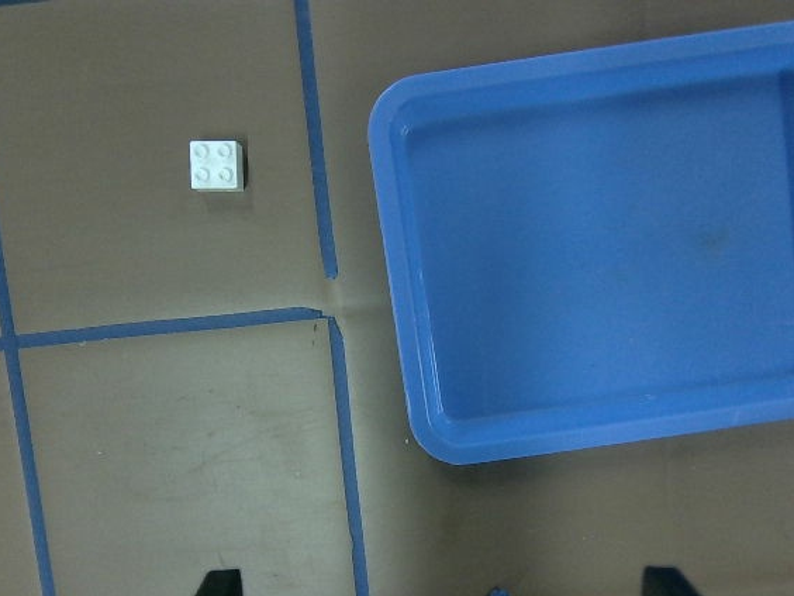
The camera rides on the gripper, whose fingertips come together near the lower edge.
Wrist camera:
After going 70 cm forward, am I still short of the tray at (389,227)? Answer in JSON. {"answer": false}
pointing at the tray at (389,227): required horizontal and vertical move
(Unit: cm) Answer in JSON. Use signs: + is right and down. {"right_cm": -1.9, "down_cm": -10.1}
